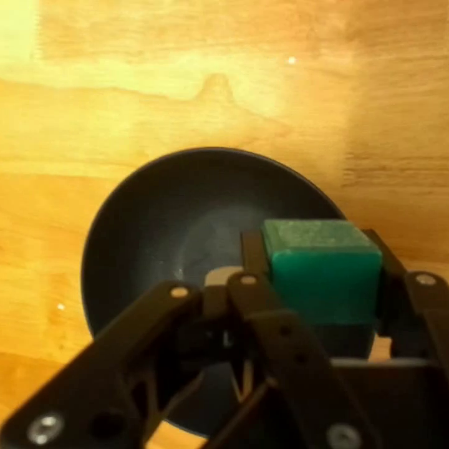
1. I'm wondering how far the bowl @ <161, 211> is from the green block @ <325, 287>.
approx. 16.0 cm
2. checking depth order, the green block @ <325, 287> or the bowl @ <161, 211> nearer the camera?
the green block
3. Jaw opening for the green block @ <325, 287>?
approx. 3.4 cm
